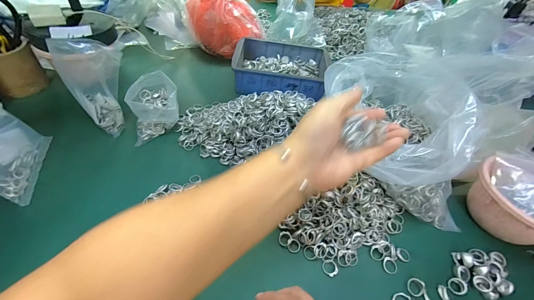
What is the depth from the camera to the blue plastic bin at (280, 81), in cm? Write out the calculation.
Opposite edges: (231, 64), (323, 76)
Actual size across the view ~ 24.8 cm
Apparent size = sqrt((323 - 231)**2 + (76 - 64)**2) = 93 px
Focal length ~ 250 px
Depth = focal length * actual size / apparent size = 250 * 24.8 / 93 = 66.7 cm
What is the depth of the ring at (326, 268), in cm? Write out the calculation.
Opposite edges: (330, 259), (330, 277)
Actual size across the view ~ 2.5 cm
Apparent size = 277 - 259 = 18 px
Depth = focal length * actual size / apparent size = 250 * 2.5 / 18 = 34.7 cm
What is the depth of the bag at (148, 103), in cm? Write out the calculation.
Opposite edges: (144, 74), (159, 135)
Actual size across the view ~ 12.4 cm
Apparent size = sqrt((159 - 144)**2 + (135 - 74)**2) = 63 px
Depth = focal length * actual size / apparent size = 250 * 12.4 / 63 = 49.2 cm
